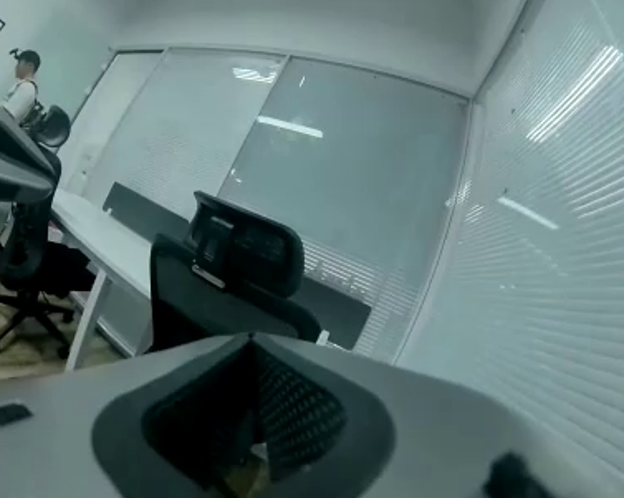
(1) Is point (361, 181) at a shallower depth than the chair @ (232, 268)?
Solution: No
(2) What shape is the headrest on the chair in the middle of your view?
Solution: It is a wide rectangle with rounded corners.
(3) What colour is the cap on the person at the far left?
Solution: Black.
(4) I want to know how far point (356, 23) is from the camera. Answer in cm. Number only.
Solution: 152
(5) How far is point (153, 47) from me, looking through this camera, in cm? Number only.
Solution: 166
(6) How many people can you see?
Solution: Just one.
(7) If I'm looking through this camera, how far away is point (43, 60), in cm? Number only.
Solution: 113
